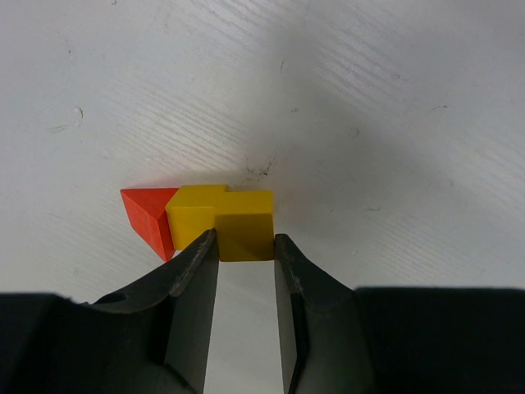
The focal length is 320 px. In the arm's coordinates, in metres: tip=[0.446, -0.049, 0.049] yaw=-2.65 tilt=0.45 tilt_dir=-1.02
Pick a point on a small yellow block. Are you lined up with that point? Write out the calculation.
Small yellow block: at (245, 226)
Where the gripper would land: (247, 238)
Offset right in the image ≈ 0.000 m
Offset up in the image ≈ 0.008 m
Image right, in the arm's axes = (cos(yaw), sin(yaw)) = (cos(-2.65), sin(-2.65)) = (-0.882, -0.472)
Image up, in the arm's axes = (-sin(yaw), cos(yaw)) = (0.472, -0.882)
Move = offset right * image right + offset up * image up = 0.000 * (-0.882, -0.472) + 0.008 * (0.472, -0.882) = (0.004, -0.007) m
Goal = tip + move = (0.446, -0.049) + (0.004, -0.007) = (0.450, -0.056) m
Distance to move = sqrt(0.004^2 + (-0.007)^2) = 0.008 m
Lined up (within 0.02 m)? 0.008 < 0.02, so yes
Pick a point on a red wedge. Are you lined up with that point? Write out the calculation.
Red wedge: at (148, 217)
Where the gripper would land: (247, 238)
Offset right in the image ≈ -0.047 m
Offset up in the image ≈ 0.007 m
Image right, in the arm's axes = (cos(yaw), sin(yaw)) = (cos(-2.65), sin(-2.65)) = (-0.882, -0.472)
Image up, in the arm's axes = (-sin(yaw), cos(yaw)) = (0.472, -0.882)
Move = offset right * image right + offset up * image up = -0.047 * (-0.882, -0.472) + 0.007 * (0.472, -0.882) = (0.045, 0.016) m
Goal = tip + move = (0.446, -0.049) + (0.045, 0.016) = (0.491, -0.033) m
Distance to move = sqrt(0.045^2 + 0.016^2) = 0.048 m
Lined up (within 0.02 m)? 0.048 >= 0.02, so no
